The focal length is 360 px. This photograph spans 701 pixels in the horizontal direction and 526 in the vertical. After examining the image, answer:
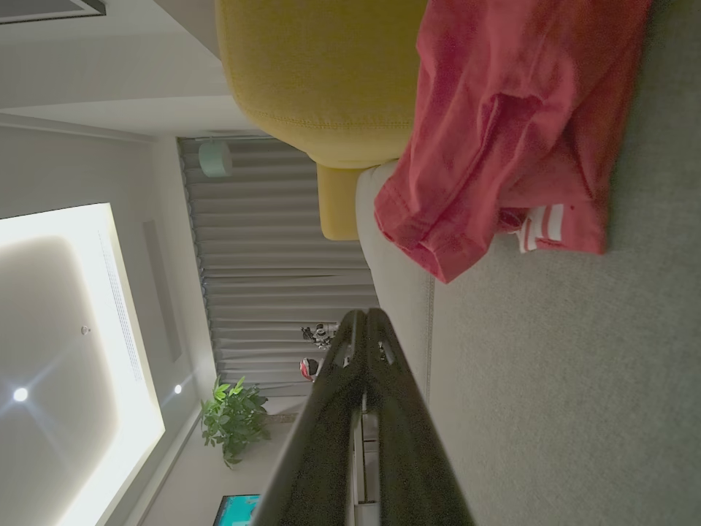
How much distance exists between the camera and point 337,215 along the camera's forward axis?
3086 mm

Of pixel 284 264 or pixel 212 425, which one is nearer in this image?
pixel 212 425

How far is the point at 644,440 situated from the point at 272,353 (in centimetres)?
442.5

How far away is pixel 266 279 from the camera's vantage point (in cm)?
411.5

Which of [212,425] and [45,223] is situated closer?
[45,223]

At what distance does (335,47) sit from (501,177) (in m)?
0.458

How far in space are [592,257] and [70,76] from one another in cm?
237.9

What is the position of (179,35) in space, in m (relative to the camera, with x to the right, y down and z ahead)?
(-0.794, -1.055, 1.746)

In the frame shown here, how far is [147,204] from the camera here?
3.620 meters

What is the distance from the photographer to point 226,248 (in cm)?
405.0

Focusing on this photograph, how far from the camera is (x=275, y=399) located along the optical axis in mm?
4283

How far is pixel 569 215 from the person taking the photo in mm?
157

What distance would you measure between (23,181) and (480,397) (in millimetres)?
3023

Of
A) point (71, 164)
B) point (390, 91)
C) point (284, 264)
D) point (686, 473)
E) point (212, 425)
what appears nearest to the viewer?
point (686, 473)

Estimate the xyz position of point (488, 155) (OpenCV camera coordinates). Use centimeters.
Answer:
(6.1, -4.7, 16.1)

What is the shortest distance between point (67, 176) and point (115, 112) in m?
0.874

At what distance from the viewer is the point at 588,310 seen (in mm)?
164

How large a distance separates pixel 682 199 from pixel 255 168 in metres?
4.023

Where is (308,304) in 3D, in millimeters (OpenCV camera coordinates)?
(-488, 483, 4171)

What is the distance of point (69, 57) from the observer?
1.779 meters

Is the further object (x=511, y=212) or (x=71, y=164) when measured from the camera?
(x=71, y=164)

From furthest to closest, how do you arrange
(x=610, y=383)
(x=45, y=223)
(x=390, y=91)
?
(x=45, y=223) → (x=390, y=91) → (x=610, y=383)

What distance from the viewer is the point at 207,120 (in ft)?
8.821
